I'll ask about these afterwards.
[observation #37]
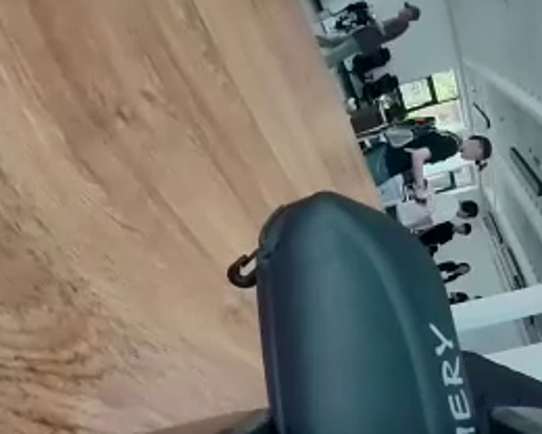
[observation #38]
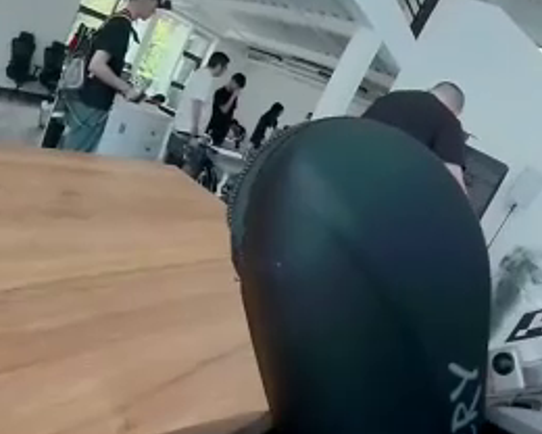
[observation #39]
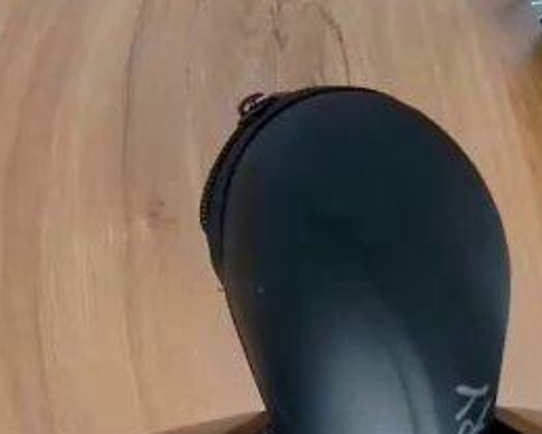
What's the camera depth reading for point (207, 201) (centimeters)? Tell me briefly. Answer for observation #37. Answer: In camera coordinates, point (207, 201) has a depth of 26.3 cm.
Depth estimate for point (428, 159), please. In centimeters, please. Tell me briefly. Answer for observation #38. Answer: Point (428, 159) is at a depth of 7.5 cm.
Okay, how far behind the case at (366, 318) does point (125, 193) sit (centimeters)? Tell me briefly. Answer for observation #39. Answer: Measured from the camera, point (125, 193) sits behind the case at (366, 318) by 12.5 cm.
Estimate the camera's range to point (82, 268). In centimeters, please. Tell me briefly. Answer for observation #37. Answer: Relative to the camera, point (82, 268) sits at a depth of 16.2 cm.
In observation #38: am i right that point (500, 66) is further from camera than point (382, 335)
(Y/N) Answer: Y
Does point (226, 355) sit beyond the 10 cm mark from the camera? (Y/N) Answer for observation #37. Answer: Y
